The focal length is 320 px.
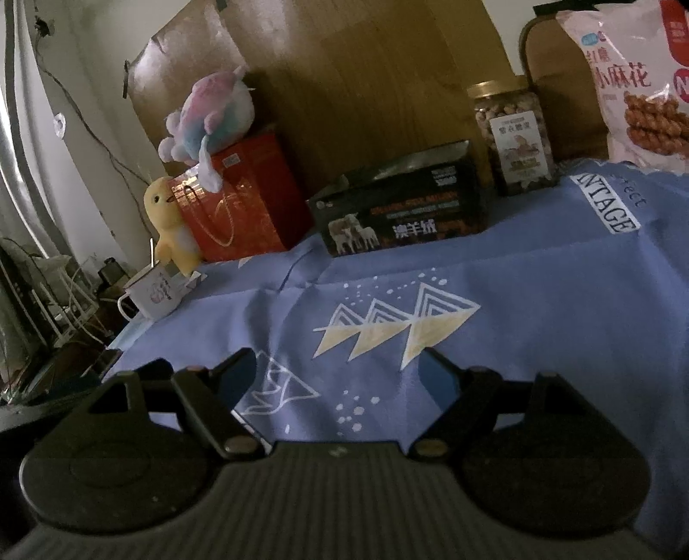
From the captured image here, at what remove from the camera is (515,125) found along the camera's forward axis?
31.5 cm

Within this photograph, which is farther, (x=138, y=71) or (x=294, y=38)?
(x=138, y=71)

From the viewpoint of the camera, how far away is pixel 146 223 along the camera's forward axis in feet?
2.47

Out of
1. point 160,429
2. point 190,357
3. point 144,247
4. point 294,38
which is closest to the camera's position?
point 160,429

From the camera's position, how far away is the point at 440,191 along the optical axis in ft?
1.00

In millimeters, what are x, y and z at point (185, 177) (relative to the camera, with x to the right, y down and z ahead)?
(-264, -175, 506)

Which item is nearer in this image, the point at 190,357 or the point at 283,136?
the point at 190,357

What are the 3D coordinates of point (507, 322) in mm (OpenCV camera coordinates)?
(118, 32, 196)

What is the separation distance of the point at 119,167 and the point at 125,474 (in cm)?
88.6

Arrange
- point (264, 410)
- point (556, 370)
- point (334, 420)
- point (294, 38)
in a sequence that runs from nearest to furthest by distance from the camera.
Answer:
point (556, 370), point (334, 420), point (264, 410), point (294, 38)

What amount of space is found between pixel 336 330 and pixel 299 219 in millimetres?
317

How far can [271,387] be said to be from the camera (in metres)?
0.25

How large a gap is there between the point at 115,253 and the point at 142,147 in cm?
28.6

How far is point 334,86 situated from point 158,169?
49.4 centimetres

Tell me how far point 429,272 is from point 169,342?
35.4 cm

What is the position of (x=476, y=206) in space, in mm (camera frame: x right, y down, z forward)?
(145, -72, 302)

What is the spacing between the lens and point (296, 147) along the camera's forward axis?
535 millimetres

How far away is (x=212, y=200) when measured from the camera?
509 millimetres

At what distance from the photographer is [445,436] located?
5.9 cm

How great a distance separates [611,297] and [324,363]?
8.78 inches

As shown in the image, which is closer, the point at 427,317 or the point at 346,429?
the point at 346,429

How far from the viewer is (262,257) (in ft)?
1.66

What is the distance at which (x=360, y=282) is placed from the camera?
0.32 metres
